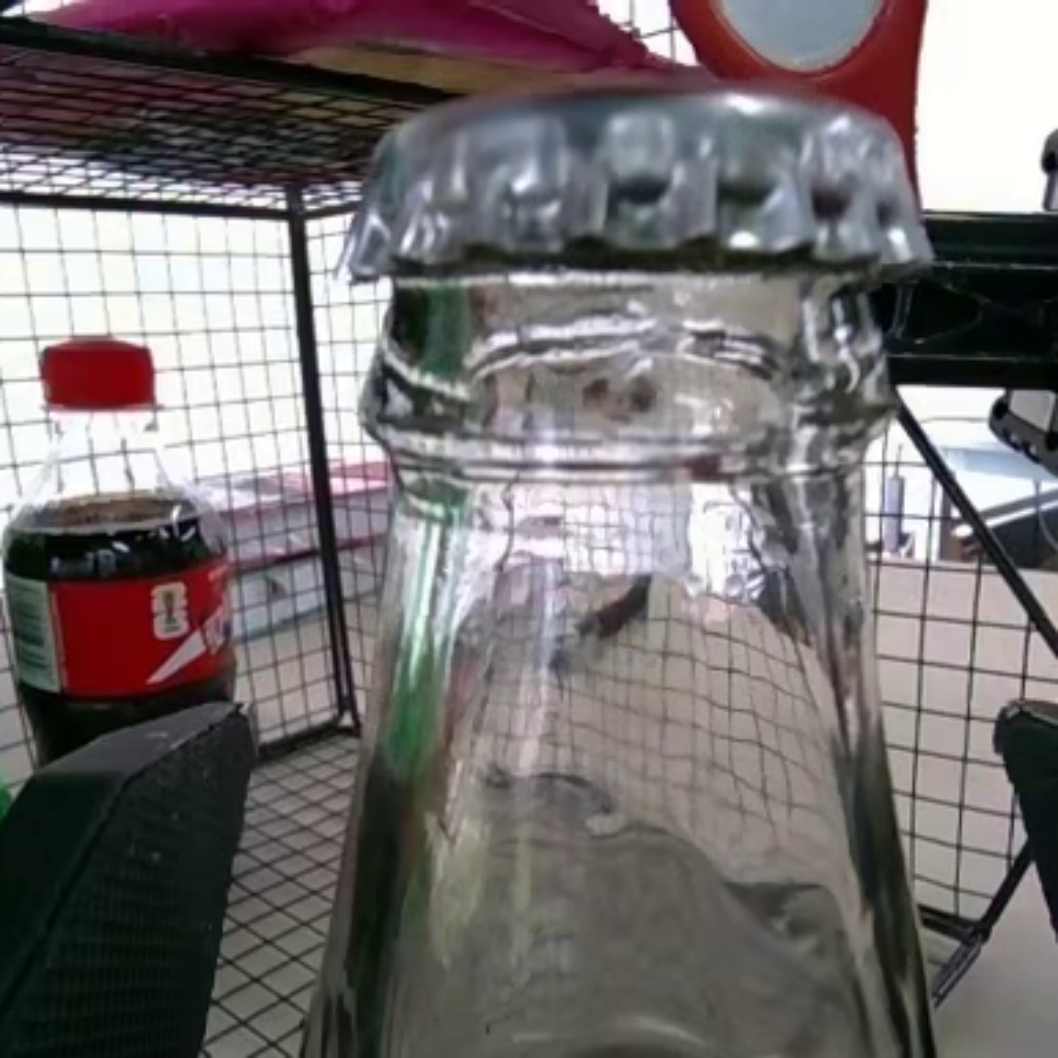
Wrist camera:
estimated depth of the cap at (86, 372) (metres):
0.28
the cap at (86, 372) len (metres):
0.03
the cap at (86, 372) grasp width (metres):
0.02
